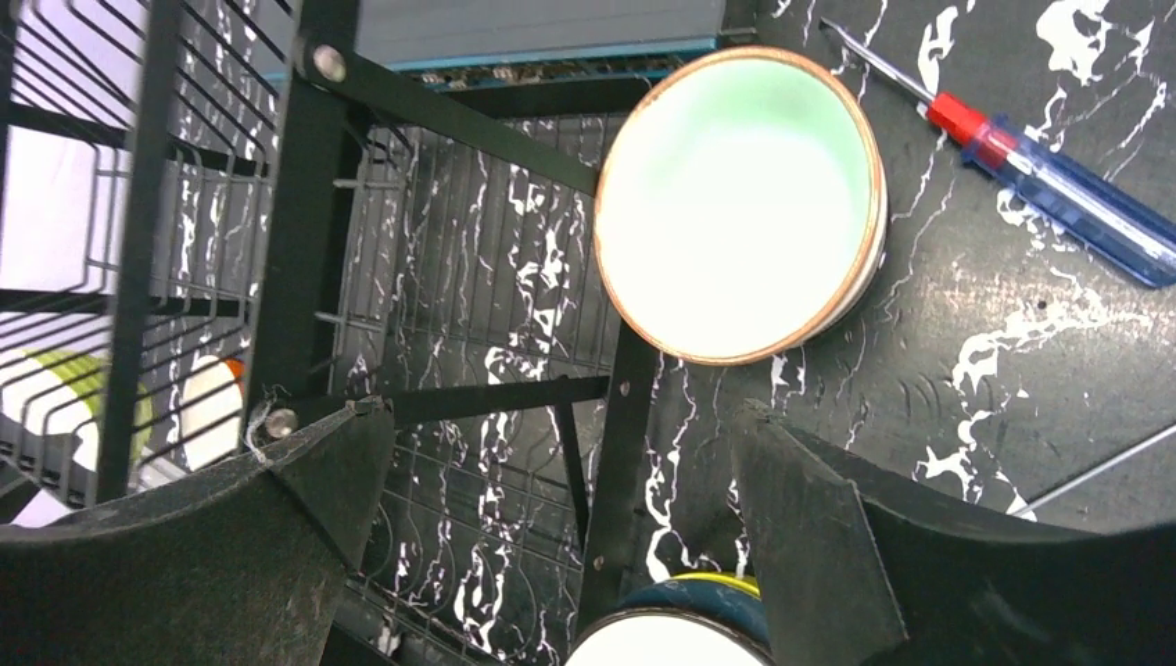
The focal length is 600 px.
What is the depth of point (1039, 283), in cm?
26.5
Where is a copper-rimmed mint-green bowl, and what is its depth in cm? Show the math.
Pixel: (741, 193)
Opposite edges: (596, 257), (878, 154)
Size in the image = sqrt((878 - 596)^2 + (257 - 154)^2) = 300 px
Actual size ≈ 11.9 cm
Distance from the camera = focal length * actual size / size in the image = 600 * 11.9 / 300 = 23.8 cm
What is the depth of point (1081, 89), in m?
0.26
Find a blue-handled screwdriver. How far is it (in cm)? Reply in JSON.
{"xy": [1104, 218], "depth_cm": 24.2}
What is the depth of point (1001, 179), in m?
0.27
